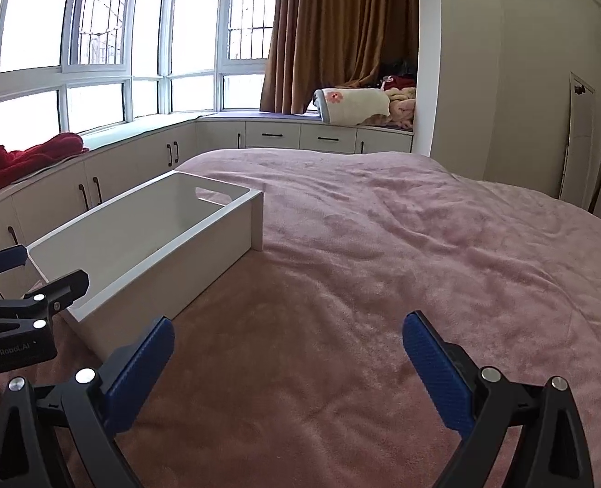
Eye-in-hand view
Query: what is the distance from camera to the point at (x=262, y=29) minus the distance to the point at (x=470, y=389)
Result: Approx. 1.92 m
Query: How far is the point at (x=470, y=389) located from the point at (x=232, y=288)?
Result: Approx. 0.32 m
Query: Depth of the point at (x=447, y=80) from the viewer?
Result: Approx. 1.15 m
